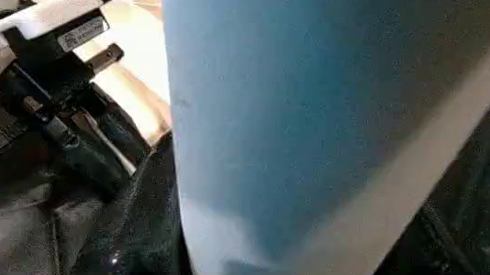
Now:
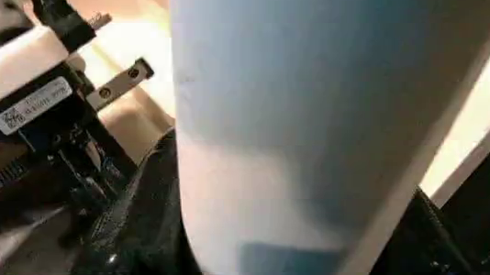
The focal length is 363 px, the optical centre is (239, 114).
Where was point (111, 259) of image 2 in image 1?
on the gripper
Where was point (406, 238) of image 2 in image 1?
on the gripper
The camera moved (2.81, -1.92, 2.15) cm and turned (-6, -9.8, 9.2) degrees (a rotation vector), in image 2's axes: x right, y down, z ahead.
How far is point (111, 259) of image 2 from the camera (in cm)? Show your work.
Match in image 1: it moves with the camera, so can't triangulate
Depth ~ 6.1 cm
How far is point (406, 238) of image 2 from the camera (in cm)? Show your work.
Match in image 1: it moves with the camera, so can't triangulate
Depth ~ 6.8 cm
